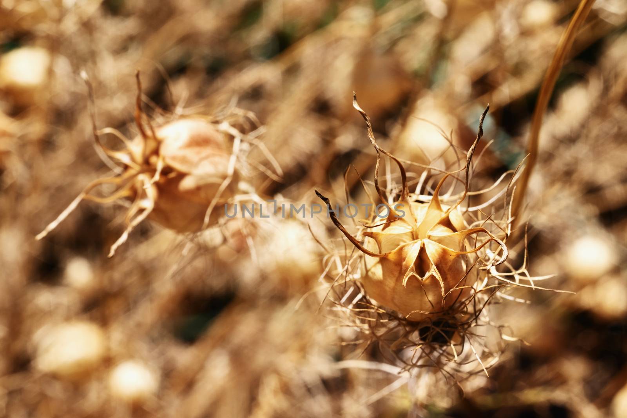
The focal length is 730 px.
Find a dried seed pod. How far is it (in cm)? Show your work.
Position in the image: (419, 247)
Endpoints: (356, 99), (423, 317)
Apparent size = √((423 − 356)² + (317 − 99)²) = 228 px
Actual size ≈ 3.7 cm
Distance = focal length × actual size / apparent size = 730 × 3.7 / 228 = 11.8 cm
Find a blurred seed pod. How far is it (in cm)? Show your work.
Position in the image: (169, 173)
Endpoints: (37, 237), (238, 150)
Apparent size = √((238 − 37)² + (237 − 150)²) = 219 px
Actual size ≈ 4.3 cm
Distance = focal length × actual size / apparent size = 730 × 4.3 / 219 = 14.3 cm
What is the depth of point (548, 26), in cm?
20.4
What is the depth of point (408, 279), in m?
0.117
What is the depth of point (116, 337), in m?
0.211
